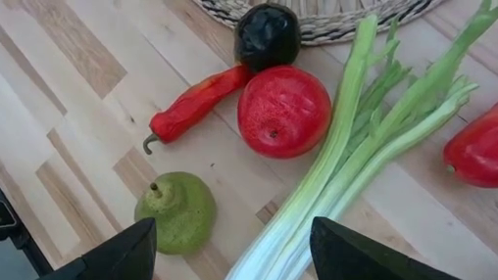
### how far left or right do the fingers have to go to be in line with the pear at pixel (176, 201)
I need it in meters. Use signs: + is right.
-0.034

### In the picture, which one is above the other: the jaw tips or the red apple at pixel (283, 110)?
the red apple at pixel (283, 110)

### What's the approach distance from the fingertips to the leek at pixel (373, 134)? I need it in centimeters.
16.6

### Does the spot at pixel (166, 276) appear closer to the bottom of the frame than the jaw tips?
yes

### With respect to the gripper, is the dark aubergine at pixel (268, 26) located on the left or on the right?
right

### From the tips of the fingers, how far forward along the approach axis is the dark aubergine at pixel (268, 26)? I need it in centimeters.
21.5

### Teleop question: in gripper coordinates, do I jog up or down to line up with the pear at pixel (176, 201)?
down

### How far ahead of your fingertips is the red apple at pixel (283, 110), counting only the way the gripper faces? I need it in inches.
6.3

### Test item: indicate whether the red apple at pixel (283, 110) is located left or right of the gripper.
right

